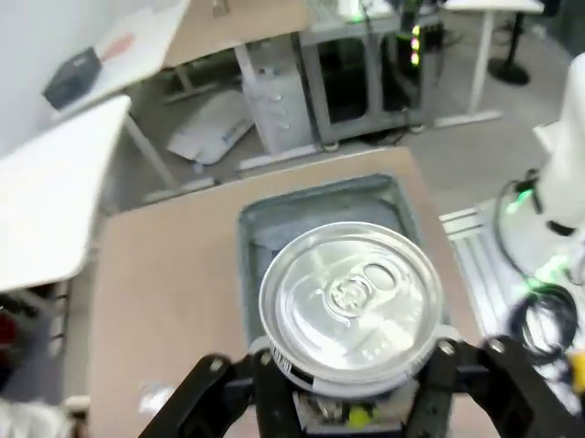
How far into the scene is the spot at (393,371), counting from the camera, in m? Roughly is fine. Maybe 0.09 m.
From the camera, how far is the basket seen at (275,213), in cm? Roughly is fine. Depth: 46 cm.
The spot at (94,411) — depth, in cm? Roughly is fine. About 40 cm.
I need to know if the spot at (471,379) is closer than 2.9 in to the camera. no
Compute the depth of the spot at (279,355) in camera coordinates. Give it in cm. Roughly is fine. 10 cm, roughly.
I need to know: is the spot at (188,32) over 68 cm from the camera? yes
